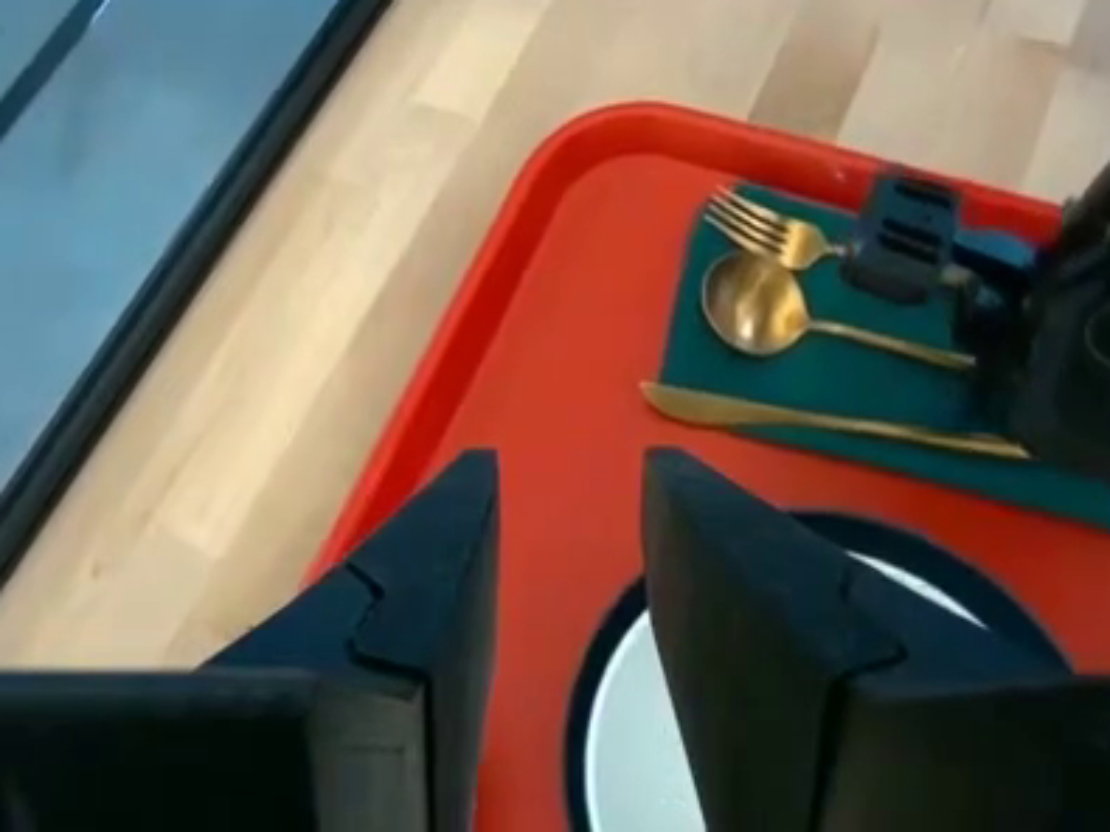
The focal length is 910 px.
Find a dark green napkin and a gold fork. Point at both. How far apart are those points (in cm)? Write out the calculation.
Dark green napkin: pixel (836, 378), depth ≈ 42.9 cm
Gold fork: pixel (779, 237), depth ≈ 46.1 cm
Difference across the image ≈ 7.2 cm
Depth difference = 46.1 − 42.9 = 3.2 cm
Straight-line distance = √(difference across the image² + depth difference²) = √(7.2² + 3.2²) = 7.9 cm
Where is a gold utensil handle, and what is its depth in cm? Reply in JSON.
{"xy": [923, 352], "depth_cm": 42.4}
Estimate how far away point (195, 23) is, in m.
1.85
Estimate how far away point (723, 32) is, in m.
0.53
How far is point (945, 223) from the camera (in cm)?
33.4
